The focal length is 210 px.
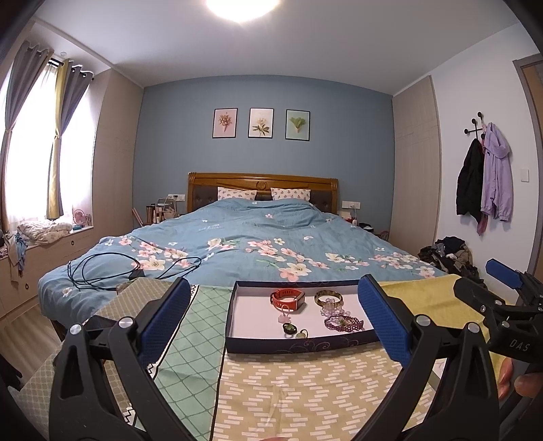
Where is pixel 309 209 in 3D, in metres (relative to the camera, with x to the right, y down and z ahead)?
(0.365, -0.093, 2.115)

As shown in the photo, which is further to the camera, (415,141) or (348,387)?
(415,141)

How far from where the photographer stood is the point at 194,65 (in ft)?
6.405

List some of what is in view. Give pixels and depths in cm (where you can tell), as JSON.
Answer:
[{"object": "orange watch", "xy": [287, 298]}, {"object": "green-stone ring", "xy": [290, 328]}, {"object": "purple bead bracelet", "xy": [343, 322]}, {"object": "blue floral bed", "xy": [258, 251], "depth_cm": 84.1}, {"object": "shallow navy tray", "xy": [299, 347], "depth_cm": 25.8}, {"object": "brown bangle", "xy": [328, 297]}]

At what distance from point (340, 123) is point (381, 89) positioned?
0.902 m

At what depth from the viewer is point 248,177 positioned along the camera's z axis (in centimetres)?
242.5

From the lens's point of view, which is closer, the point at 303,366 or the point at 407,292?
the point at 303,366

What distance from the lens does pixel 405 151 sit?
2.217m

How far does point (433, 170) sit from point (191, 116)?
2980mm

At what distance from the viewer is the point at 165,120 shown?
2.357 m

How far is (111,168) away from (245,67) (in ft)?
6.871

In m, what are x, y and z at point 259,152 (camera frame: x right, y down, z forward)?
(-0.179, -0.803, 2.453)

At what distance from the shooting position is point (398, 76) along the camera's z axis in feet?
5.796

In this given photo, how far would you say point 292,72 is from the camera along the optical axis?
2.204 metres

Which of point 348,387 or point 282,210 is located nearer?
point 348,387

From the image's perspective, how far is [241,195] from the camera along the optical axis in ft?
7.454

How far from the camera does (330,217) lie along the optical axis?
206.7cm

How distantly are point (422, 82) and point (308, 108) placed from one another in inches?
61.32
